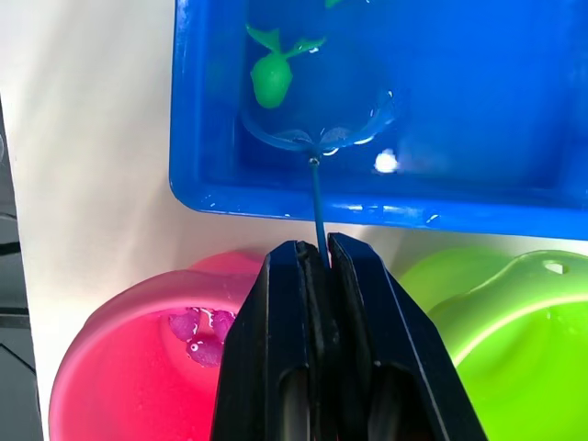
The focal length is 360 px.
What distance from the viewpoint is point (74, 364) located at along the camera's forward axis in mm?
119

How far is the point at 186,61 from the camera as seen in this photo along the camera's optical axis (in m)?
0.117

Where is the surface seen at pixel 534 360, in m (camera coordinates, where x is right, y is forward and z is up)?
(0.129, 0.190, -0.077)

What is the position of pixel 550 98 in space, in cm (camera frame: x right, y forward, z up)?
(13.5, 18.6, 6.2)

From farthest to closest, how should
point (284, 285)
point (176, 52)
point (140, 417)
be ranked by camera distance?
1. point (140, 417)
2. point (176, 52)
3. point (284, 285)

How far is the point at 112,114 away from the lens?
0.632ft

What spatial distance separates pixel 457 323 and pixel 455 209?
0.040 m

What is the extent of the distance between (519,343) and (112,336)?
0.675 ft

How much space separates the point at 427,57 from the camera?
182 mm

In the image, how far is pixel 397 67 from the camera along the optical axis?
0.592 feet

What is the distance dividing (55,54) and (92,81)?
22 millimetres

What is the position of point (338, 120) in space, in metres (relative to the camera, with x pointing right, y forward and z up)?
(0.022, 0.180, 0.048)

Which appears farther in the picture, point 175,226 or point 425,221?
point 175,226

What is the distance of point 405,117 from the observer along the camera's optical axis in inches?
7.23

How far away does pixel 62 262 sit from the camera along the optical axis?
0.207 m

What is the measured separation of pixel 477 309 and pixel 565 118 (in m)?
0.127

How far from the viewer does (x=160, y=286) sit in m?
0.124

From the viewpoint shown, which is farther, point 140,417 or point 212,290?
point 140,417

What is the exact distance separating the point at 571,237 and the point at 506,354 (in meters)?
0.101

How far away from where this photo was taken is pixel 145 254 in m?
0.206

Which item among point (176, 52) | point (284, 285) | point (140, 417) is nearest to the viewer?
point (284, 285)

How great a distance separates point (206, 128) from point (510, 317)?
12.3cm

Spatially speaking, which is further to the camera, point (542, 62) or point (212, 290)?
point (542, 62)
